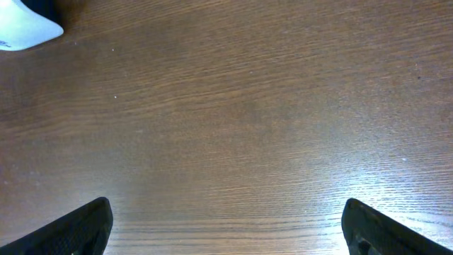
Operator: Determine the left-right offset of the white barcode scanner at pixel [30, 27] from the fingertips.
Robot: Left by 20.6 centimetres.
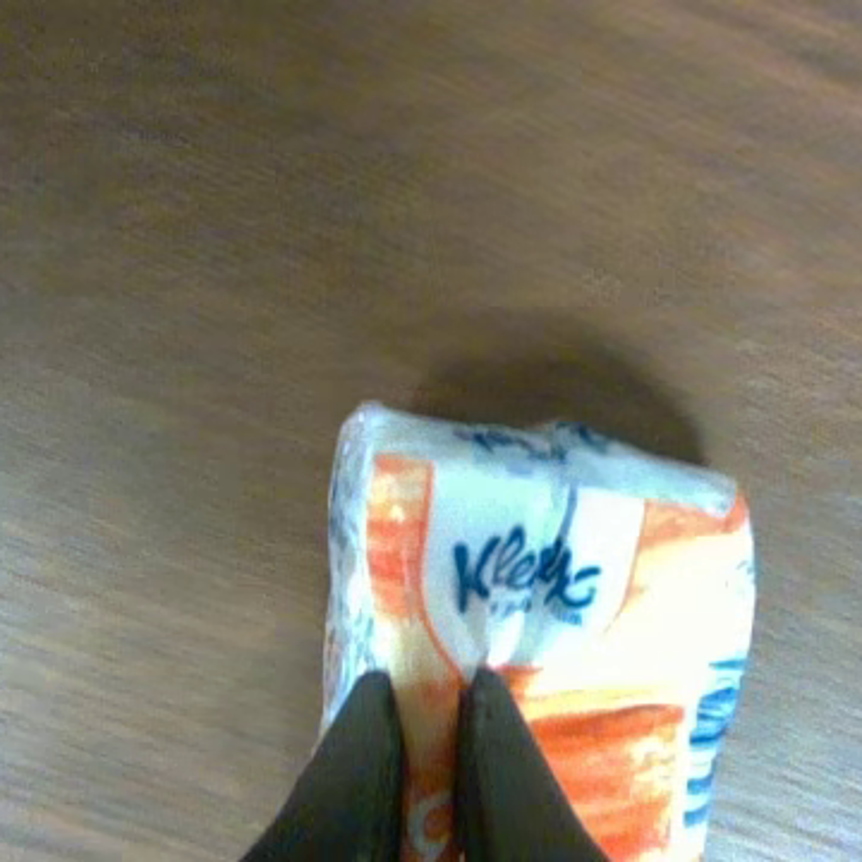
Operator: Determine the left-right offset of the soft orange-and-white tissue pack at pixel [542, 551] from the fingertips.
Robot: Right by 1.3 centimetres.
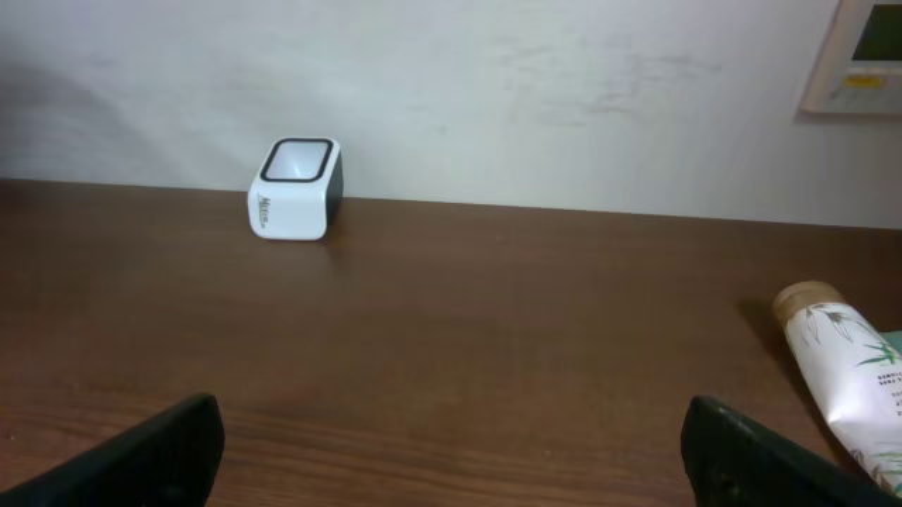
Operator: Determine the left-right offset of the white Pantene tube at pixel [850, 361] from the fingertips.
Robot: Right by 27.5 centimetres.
